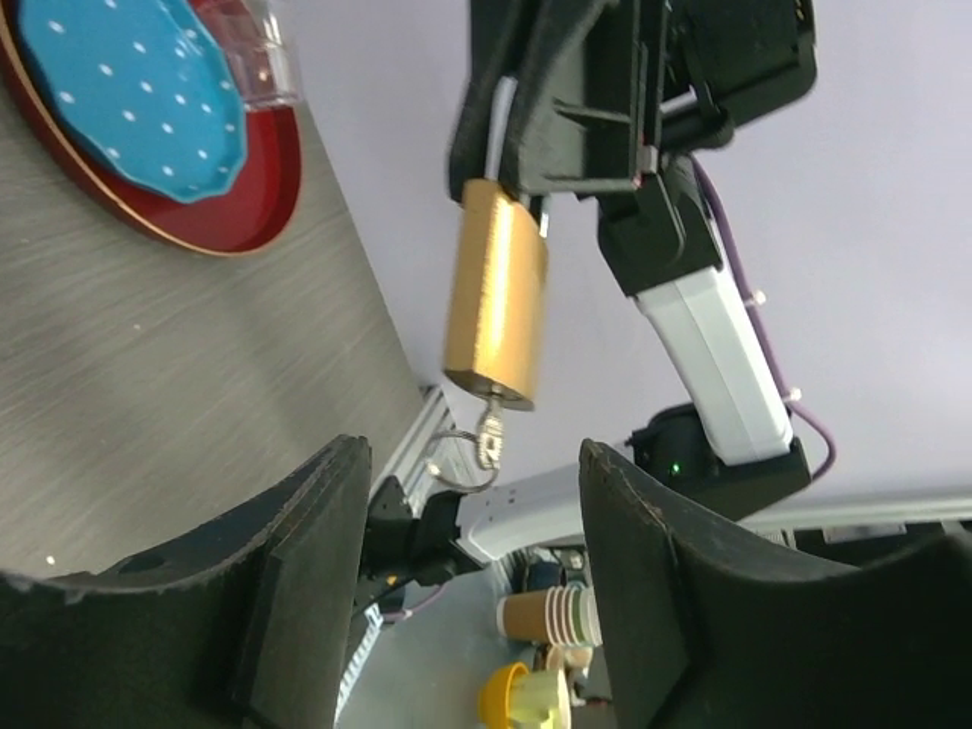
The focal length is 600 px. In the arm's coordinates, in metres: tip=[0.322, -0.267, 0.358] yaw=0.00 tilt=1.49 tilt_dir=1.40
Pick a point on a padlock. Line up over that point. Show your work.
Padlock: pixel (501, 261)
Spot straight below the gripper: left of the picture
Gap right in the picture ≈ -0.016 m (as if seen from straight overhead; perspective puts the point's pixel right of the landing spot)
Gap up in the picture ≈ 0.040 m
Picture right, in the arm's axes = (cos(yaw), sin(yaw)) = (cos(0.00), sin(0.00)) = (1.000, 0.000)
Picture up, in the arm's axes = (-sin(yaw), cos(yaw)) = (0.000, 1.000)
Move = gap right × picture right + gap up × picture up = -0.016 × (1.000, 0.000) + 0.040 × (0.000, 1.000) = (-0.016, 0.040) m
Target = tip + move = (0.322, -0.267) + (-0.016, 0.040) = (0.306, -0.227) m
Distance to move = √((-0.016)² + 0.040²) = 0.043 m
Lined up to begin with (within 0.02 m)? 0.043 ≥ 0.02, so no
